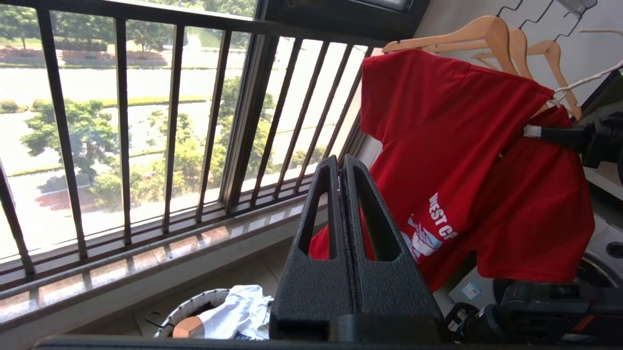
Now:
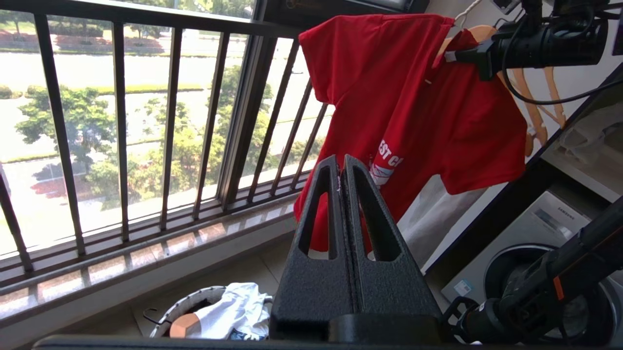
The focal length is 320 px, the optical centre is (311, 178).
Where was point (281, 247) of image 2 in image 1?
[284, 250]
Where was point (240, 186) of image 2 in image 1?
[242, 191]
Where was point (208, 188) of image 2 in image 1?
[210, 191]
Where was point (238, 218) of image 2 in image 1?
[241, 221]
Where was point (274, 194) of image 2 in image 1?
[277, 197]
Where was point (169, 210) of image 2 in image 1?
[172, 213]
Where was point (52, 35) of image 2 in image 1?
[58, 49]
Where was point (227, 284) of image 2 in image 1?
[231, 286]
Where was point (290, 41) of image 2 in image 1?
[289, 50]
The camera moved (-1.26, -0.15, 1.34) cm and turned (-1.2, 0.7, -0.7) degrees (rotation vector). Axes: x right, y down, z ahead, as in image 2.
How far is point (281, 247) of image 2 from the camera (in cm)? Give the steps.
Match in image 1: (284, 250)
Lens distortion: small
Corrected for the turn = (284, 250) rotated by (1.2, -0.7, 0.7) degrees = (279, 243)
Shift in y = 243 − 247 = -4 px, too small to triangulate
Depth ≈ 160.3 cm
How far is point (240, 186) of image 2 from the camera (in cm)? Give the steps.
Match in image 1: (242, 191)
Lens distortion: small
Corrected for the turn = (242, 191) rotated by (1.2, -0.7, 0.7) degrees = (238, 183)
Shift in y = 183 − 186 = -3 px, too small to triangulate
Depth ≈ 135.5 cm
